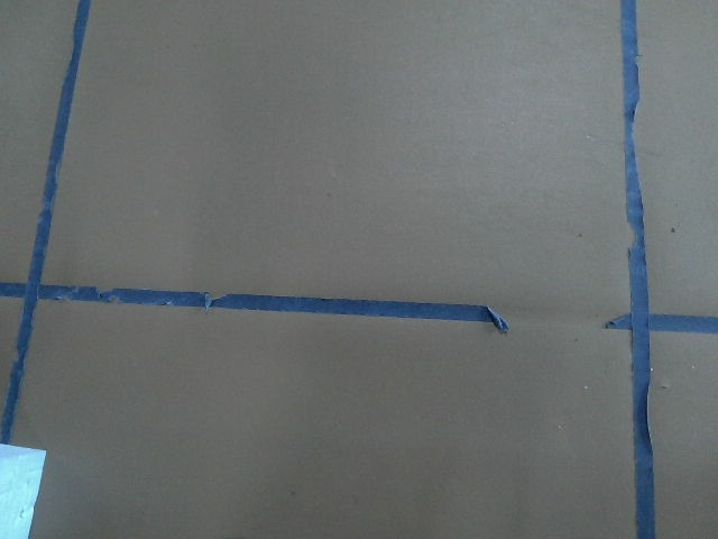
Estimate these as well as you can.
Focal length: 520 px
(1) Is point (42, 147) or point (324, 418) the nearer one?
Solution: point (324, 418)
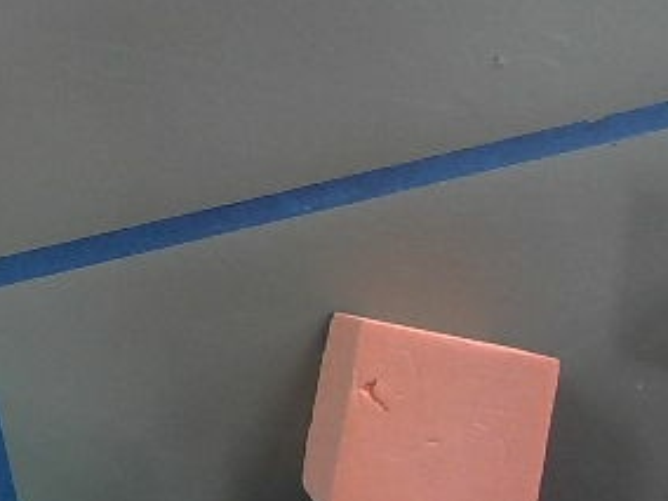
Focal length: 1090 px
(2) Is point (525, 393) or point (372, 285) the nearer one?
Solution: point (525, 393)
